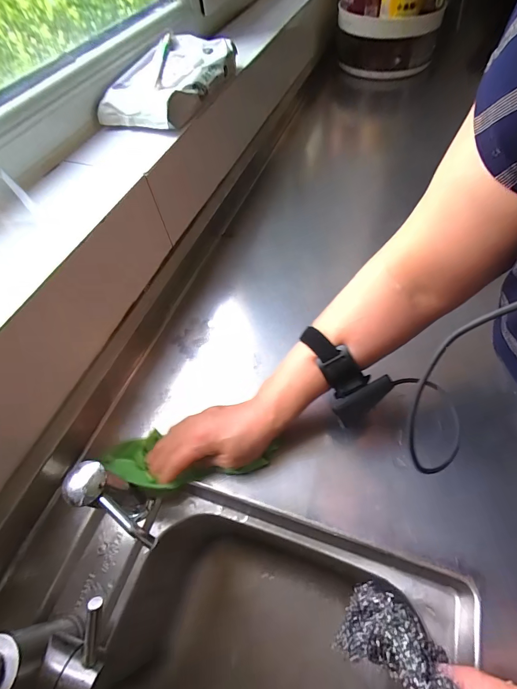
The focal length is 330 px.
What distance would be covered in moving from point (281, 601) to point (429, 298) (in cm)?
48.6

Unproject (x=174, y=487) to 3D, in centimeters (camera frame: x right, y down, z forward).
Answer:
(-9.0, 15.7, 37.1)

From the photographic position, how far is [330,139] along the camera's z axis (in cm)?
107.2

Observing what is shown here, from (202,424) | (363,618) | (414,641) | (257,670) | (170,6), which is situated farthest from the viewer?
(170,6)

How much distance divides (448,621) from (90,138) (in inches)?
28.59

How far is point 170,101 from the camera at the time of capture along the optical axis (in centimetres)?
48.4

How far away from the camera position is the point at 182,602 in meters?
0.491

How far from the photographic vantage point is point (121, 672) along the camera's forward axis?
1.463 feet

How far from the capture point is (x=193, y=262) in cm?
56.2

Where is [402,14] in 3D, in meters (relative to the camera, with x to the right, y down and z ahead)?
(0.387, -0.878, 0.869)

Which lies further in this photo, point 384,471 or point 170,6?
point 170,6

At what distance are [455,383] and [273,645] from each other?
18.99 inches

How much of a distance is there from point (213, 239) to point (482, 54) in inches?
68.77

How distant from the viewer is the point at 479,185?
0.682ft

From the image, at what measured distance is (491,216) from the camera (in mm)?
215

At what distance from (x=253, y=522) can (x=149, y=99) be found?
0.582 m

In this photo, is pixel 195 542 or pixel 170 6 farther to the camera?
pixel 170 6

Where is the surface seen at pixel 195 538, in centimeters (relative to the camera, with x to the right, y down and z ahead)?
(-9.4, 30.0, 51.9)

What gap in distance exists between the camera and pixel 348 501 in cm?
36.5

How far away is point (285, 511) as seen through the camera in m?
0.368

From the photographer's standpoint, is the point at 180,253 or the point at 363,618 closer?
the point at 363,618

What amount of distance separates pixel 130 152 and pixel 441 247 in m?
0.480

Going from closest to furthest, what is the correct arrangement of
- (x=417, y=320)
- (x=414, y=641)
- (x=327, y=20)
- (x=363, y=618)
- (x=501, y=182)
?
(x=501, y=182), (x=414, y=641), (x=363, y=618), (x=417, y=320), (x=327, y=20)
